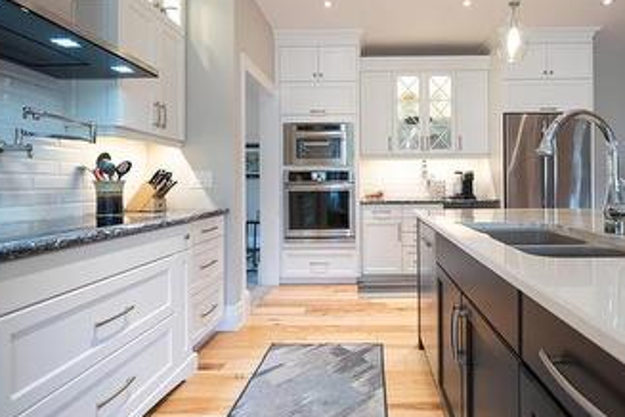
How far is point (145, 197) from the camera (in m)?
2.566
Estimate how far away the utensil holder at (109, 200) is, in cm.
190.6
